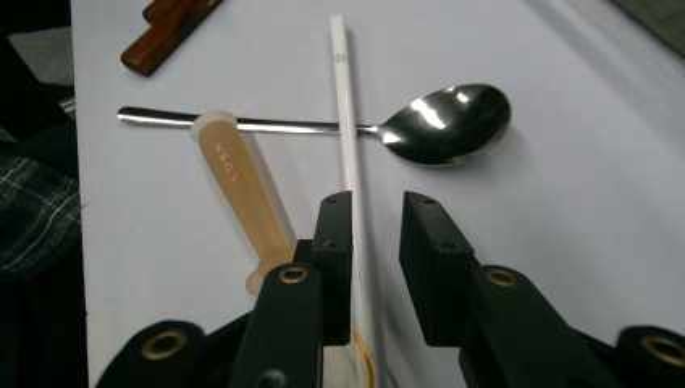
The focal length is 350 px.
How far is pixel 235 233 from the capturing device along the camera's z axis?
0.473ft

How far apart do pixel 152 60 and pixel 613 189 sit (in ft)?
0.731

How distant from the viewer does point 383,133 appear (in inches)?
5.96

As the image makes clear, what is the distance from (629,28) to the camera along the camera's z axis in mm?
159

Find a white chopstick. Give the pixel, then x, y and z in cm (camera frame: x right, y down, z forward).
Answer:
(348, 138), at (0.3, -2.4, 15.4)

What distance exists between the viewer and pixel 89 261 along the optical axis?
149 millimetres

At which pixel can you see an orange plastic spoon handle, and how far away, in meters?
(243,194), 0.135 meters

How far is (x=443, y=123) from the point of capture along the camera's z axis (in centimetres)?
13.4

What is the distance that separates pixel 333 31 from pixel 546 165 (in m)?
0.120

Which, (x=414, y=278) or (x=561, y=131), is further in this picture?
(x=561, y=131)

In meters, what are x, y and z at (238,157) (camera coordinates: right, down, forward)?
(-0.042, -0.015, 0.141)

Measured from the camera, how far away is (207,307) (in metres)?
0.132

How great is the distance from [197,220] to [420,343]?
10.1 centimetres

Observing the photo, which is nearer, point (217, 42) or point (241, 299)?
point (241, 299)

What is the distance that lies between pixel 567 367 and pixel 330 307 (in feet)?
0.138

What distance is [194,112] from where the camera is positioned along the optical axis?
177mm

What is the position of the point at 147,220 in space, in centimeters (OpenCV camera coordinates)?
(-8.5, 1.2, 15.3)

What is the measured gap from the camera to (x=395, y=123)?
14.8 cm

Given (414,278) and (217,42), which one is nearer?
(414,278)
